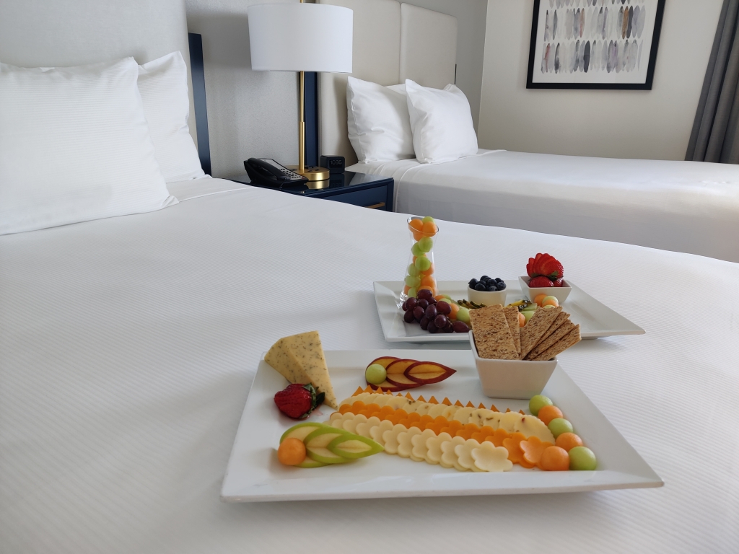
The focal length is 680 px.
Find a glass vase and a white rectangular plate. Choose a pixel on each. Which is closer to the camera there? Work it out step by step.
Glass vase: at (421, 257), depth ≈ 84.8 cm
White rectangular plate: at (410, 474), depth ≈ 52.6 cm
Compare the depths: 52.6 < 84.8
Answer: white rectangular plate
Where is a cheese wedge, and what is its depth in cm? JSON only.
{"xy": [303, 363], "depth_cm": 62.9}
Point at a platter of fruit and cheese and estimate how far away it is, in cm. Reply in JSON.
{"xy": [422, 437], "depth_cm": 55.5}
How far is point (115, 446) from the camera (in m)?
0.570
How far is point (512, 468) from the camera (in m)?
0.532
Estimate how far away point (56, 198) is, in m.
1.126
